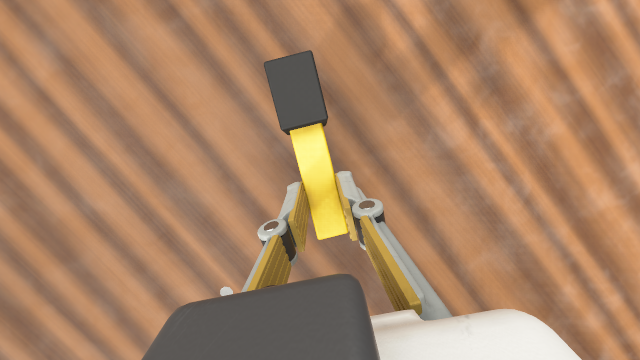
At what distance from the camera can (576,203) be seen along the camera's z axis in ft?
0.867

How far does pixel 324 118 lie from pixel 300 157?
35 mm

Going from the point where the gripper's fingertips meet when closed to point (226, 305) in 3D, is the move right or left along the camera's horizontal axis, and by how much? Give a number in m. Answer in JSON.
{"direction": "left", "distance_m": 0.016}

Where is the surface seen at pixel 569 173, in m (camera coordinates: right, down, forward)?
(0.285, -0.007, 0.261)

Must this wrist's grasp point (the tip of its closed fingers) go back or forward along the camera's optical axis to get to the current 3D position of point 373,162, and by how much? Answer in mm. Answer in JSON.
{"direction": "forward", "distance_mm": 82}

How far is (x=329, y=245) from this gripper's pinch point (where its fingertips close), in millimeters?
109

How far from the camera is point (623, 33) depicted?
24.8 cm

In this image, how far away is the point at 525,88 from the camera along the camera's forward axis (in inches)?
9.87

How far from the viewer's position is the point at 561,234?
267 millimetres

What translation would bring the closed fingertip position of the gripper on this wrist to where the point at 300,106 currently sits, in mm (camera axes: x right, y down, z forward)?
(-16, -68, -8)

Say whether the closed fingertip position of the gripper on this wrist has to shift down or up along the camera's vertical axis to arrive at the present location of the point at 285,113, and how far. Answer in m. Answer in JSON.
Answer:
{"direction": "up", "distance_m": 0.063}

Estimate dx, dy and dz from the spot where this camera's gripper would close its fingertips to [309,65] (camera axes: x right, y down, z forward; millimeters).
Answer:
(-9, -96, -10)

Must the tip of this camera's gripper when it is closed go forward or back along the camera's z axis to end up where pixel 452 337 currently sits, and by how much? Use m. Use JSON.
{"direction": "back", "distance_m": 0.130}

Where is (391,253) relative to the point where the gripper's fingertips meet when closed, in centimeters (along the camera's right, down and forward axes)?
(2.6, 1.3, -8.3)

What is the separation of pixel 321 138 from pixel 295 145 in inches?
0.82

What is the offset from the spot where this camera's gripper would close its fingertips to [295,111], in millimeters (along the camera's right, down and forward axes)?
(-20, -65, -7)

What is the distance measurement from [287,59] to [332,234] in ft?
0.442

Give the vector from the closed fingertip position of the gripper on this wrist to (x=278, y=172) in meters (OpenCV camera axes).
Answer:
(-0.048, -0.024, 0.081)

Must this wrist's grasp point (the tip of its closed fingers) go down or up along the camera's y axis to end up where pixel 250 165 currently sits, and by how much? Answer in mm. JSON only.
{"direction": "up", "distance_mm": 31}

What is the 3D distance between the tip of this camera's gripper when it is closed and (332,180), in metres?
0.018
